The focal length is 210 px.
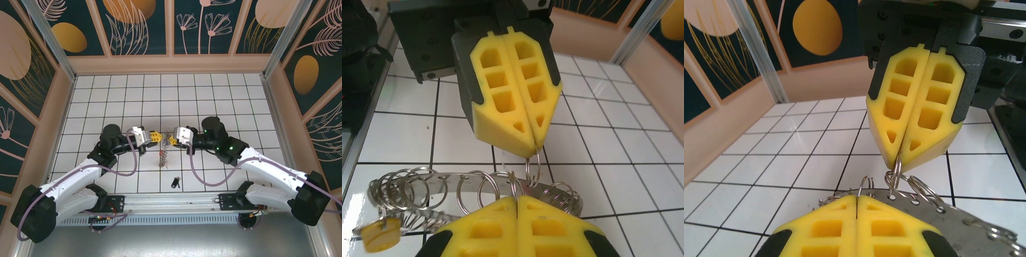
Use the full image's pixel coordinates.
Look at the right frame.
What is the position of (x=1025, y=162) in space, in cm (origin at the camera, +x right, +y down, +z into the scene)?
(27.9, 5.3, 34.0)

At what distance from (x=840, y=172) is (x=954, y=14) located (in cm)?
36.3

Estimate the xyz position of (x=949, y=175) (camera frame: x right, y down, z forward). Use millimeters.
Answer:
(165, 79, 364)

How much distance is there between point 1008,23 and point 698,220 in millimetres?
543

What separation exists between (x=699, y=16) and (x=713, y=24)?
0.128 ft

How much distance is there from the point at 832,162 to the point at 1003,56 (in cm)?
38.4

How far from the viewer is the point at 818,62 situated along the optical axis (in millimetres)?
771

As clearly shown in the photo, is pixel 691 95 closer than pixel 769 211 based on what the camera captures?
No

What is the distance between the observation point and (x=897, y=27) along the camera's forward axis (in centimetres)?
12.9

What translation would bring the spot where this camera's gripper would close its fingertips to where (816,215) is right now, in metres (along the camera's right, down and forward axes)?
(-0.014, -0.004, -0.020)

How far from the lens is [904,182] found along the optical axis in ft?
1.226

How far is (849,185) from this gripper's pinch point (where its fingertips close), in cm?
31.3

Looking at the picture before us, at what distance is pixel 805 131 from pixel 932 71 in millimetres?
529

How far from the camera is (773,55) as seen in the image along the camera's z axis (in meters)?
0.806

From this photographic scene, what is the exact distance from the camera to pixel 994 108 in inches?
19.16

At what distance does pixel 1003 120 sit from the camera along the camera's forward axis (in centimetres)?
43.3

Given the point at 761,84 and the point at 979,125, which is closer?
the point at 979,125

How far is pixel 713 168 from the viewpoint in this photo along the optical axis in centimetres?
55.5

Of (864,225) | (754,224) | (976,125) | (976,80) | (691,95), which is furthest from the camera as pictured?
(691,95)

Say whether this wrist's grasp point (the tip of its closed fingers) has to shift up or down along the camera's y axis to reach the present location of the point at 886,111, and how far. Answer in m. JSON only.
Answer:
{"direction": "up", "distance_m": 0.044}

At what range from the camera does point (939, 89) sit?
0.107m

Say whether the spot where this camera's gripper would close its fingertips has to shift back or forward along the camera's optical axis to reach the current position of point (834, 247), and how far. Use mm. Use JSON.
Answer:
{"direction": "back", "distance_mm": 35}

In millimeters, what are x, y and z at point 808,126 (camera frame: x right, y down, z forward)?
(-133, -11, 624)

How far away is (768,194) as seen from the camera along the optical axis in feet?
1.398

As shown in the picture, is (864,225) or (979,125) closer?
(864,225)

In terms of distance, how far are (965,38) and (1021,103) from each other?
35.0cm

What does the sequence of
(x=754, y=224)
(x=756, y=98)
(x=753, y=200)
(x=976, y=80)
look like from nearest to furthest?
(x=976, y=80) < (x=754, y=224) < (x=753, y=200) < (x=756, y=98)
